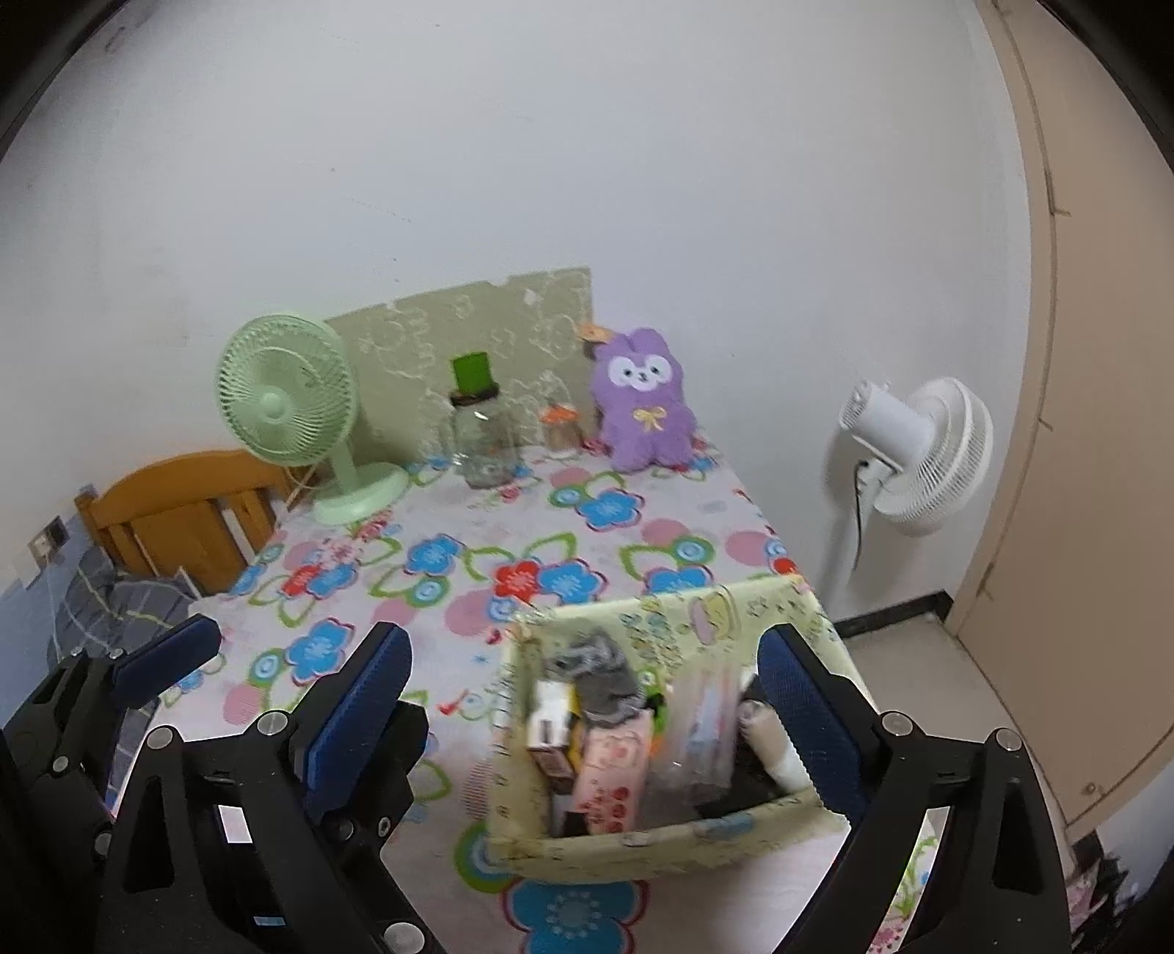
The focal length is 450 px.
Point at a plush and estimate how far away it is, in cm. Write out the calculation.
Location: (637, 382)
Edge pixels: (600, 409), (682, 393)
Span in the image = √((682 - 600)² + (409 - 393)²) = 84 px
True span ≈ 12.0 cm
Depth = focal length × true span / span in the image = 450 × 12.0 / 84 = 64.3 cm
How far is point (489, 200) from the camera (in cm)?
55.7
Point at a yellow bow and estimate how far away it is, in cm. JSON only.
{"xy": [650, 415], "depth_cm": 60.5}
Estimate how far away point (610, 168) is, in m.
0.54
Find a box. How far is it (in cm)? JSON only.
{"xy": [662, 630], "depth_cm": 28.1}
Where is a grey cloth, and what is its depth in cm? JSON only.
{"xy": [609, 693], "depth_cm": 23.1}
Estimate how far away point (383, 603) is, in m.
0.45
